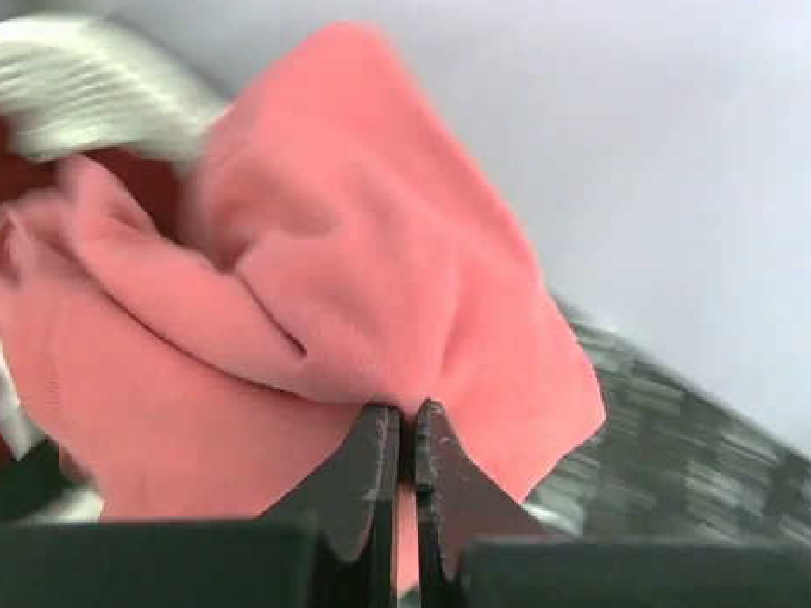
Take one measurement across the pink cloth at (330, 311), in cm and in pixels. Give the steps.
Real size ≈ 12.9 cm
Edge pixels: (67, 450), (511, 217)
Apparent size = sqrt((511 - 67)^2 + (450 - 217)^2) = 501 px
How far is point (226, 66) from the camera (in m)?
0.514
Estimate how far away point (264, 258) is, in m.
0.156
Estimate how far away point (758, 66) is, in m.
0.351
